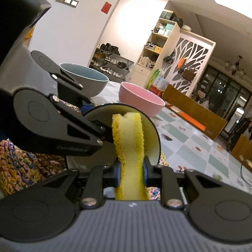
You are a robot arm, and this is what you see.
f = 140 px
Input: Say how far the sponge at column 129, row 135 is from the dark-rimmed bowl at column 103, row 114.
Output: roughly 1.9 in
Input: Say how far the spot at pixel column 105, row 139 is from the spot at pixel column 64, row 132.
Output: roughly 2.9 in
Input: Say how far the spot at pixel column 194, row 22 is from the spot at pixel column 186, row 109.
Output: roughly 131.4 in
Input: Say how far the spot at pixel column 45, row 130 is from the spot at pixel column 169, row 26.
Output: roughly 117.5 in
